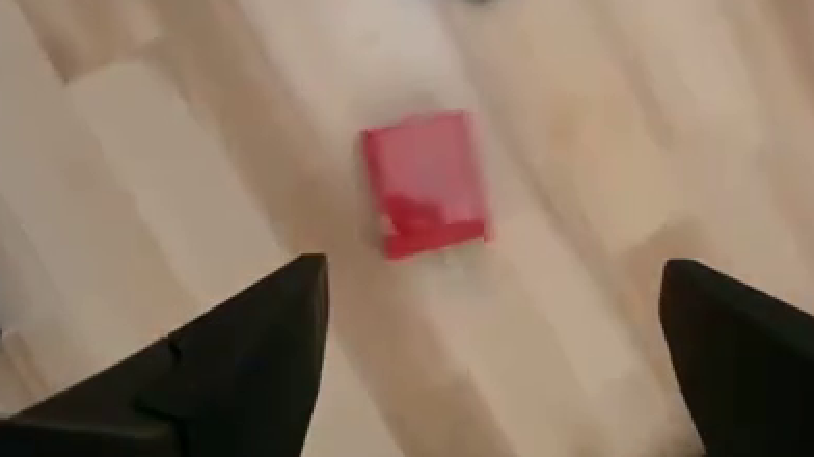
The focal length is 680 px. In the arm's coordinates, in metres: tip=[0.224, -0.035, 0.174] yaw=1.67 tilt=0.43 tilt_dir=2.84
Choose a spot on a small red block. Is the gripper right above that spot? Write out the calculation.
Small red block: at (428, 183)
Where the gripper would land: (388, 227)
Offset right in the image ≈ 0.016 m
Offset up in the image ≈ 0.018 m
Image right, in the arm's axes = (cos(yaw), sin(yaw)) = (cos(1.67), sin(1.67)) = (-0.099, 0.995)
Image up, in the arm's axes = (-sin(yaw), cos(yaw)) = (-0.995, -0.099)
Move = offset right × image right + offset up × image up = 0.016 × (-0.099, 0.995) + 0.018 × (-0.995, -0.099) = (-0.019, 0.014) m
Target = tip + move = (0.224, -0.035) + (-0.019, 0.014) = (0.205, -0.021) m
Length of the move = √((-0.019)² + 0.014²) = 0.024 m
Lined up (within 0.02 m)? 0.024 ≥ 0.02, so no
